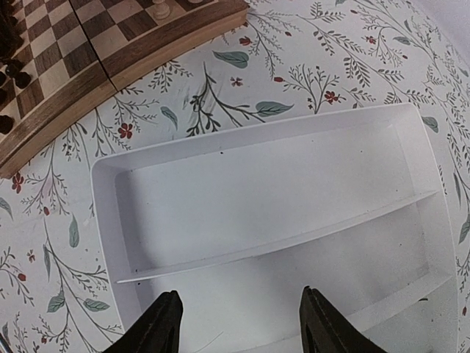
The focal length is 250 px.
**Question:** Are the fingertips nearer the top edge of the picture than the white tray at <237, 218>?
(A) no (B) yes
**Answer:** A

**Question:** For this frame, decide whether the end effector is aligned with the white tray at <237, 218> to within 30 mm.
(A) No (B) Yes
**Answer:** B

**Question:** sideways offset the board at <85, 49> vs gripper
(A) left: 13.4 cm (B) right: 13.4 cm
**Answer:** A

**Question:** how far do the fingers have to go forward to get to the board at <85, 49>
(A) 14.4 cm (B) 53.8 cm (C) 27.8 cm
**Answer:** A

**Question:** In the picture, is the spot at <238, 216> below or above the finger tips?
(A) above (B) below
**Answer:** A

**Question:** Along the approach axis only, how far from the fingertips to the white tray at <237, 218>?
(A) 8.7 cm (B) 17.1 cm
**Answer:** A

